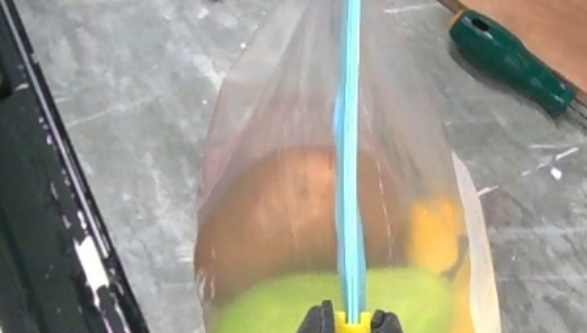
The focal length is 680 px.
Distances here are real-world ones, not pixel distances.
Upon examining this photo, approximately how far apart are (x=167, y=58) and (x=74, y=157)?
8.2cm

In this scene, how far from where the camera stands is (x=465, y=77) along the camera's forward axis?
0.424m

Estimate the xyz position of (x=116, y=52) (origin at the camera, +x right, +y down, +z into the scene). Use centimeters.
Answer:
(-10.6, -6.8, 44.5)

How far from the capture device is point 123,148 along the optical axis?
0.422m

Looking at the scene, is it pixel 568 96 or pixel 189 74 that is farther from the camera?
pixel 189 74

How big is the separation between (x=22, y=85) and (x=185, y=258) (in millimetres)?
148

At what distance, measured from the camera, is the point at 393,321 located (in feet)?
0.424

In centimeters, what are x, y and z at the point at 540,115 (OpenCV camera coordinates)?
(15.4, -3.2, 41.3)

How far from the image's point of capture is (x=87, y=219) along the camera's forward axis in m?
0.407

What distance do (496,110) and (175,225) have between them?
0.675 feet

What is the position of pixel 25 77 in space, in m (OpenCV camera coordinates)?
(-0.159, -0.052, 0.440)

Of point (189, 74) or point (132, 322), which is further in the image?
point (189, 74)

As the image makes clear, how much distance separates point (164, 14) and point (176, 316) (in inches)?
7.51

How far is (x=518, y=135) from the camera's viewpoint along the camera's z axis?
0.409 m

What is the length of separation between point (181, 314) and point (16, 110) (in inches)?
6.30

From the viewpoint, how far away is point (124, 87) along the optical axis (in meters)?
0.436

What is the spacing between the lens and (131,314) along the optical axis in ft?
1.265

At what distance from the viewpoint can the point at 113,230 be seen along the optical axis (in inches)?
15.90

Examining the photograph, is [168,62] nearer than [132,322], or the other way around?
[132,322]

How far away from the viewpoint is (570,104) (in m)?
0.398

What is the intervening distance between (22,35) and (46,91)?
0.138ft
